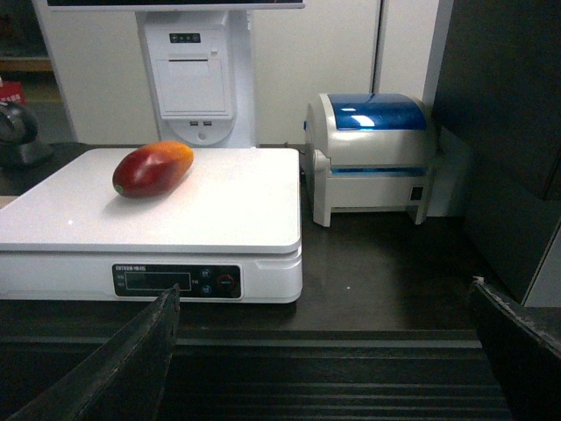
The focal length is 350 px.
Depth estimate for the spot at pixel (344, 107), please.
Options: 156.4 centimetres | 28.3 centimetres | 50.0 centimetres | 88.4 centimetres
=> 50.0 centimetres
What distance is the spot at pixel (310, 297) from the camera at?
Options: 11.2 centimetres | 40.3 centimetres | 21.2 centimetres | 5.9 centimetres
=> 40.3 centimetres
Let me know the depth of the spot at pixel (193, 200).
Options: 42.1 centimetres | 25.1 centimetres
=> 42.1 centimetres
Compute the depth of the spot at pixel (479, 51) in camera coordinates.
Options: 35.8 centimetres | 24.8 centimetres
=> 35.8 centimetres
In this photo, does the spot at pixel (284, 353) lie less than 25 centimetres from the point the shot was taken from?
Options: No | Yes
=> No
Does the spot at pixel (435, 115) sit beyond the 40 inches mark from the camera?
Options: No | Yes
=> No
